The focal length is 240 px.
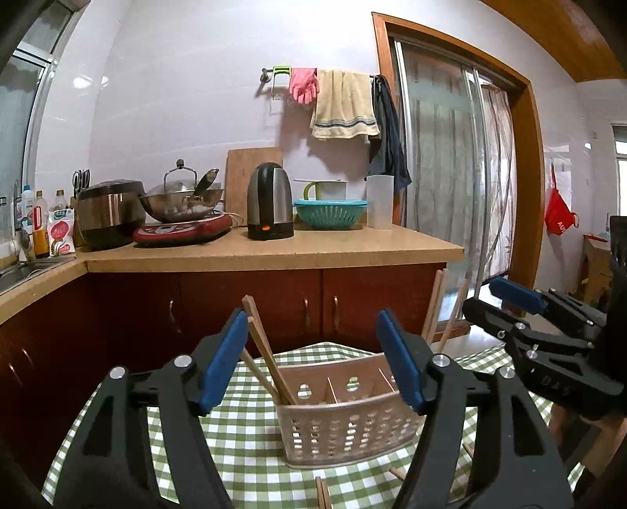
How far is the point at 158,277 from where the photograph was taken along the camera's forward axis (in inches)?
21.29

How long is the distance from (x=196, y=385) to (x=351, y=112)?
111.7 cm

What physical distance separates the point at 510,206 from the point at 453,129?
2.799ft

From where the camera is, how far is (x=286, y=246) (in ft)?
2.037

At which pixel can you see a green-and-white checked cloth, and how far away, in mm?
[243, 427], 283 mm

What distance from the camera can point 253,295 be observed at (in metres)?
0.581

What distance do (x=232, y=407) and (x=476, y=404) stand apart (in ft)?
1.244

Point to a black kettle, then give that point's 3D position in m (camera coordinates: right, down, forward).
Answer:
(270, 201), at (-0.122, -0.148, 0.683)

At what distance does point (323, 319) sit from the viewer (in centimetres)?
61.9

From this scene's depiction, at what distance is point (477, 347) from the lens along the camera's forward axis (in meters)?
1.267

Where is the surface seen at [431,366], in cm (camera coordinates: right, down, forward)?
(4.4, 4.2, 7.4)

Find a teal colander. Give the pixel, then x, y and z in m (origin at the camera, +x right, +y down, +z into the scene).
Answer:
(331, 213), at (0.066, -0.139, 0.846)

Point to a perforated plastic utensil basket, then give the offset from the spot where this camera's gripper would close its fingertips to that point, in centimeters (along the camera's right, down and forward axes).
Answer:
(345, 423), offset (3.2, 13.5, 6.5)

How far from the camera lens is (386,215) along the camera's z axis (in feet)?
3.005

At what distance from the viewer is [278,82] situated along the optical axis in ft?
3.065

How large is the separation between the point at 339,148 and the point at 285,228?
572mm

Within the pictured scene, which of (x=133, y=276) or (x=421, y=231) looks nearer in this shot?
(x=133, y=276)

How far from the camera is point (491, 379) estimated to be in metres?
0.065

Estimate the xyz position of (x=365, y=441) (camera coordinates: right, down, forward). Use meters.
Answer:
(0.062, 0.220, 0.214)

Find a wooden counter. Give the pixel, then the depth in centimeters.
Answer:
(274, 250), 58.9 centimeters

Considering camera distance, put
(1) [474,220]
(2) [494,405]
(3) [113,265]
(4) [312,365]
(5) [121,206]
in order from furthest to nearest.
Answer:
(1) [474,220]
(5) [121,206]
(3) [113,265]
(4) [312,365]
(2) [494,405]

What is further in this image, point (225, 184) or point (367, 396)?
point (225, 184)
